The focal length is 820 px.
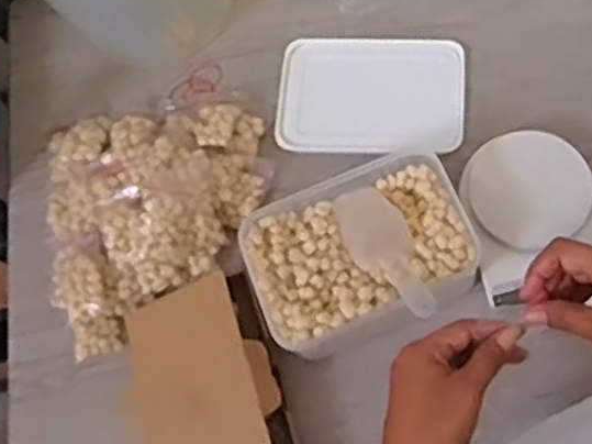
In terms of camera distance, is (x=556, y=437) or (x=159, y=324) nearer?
(x=556, y=437)

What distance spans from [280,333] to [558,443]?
0.343 m

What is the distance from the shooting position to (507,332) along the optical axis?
0.564 m

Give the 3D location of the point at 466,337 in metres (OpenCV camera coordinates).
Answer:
(0.116, 0.079, 0.555)

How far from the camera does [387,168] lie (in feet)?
2.435

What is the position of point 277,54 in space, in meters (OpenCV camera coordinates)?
(-0.019, -0.177, 0.863)

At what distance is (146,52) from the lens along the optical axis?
0.866 m

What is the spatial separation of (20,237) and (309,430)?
1.133ft

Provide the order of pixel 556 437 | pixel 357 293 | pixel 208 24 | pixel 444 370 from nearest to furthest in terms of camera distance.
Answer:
pixel 556 437, pixel 444 370, pixel 357 293, pixel 208 24

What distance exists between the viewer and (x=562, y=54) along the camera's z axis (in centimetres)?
80.0

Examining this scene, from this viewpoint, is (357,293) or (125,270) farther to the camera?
(125,270)

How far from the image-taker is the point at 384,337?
73.6cm

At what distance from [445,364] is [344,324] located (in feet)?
0.493

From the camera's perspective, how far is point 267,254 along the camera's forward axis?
72.1cm

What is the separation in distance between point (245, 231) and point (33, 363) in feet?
0.804

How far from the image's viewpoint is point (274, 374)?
728 millimetres

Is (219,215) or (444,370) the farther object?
(219,215)

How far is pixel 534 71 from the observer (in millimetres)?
801

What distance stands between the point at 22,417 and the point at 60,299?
4.16 inches

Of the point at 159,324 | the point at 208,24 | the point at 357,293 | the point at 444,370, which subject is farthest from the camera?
the point at 208,24

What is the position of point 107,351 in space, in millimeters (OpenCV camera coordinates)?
(-165, 113, 793)

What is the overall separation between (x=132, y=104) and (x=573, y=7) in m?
0.466

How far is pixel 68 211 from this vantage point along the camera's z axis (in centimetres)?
83.3
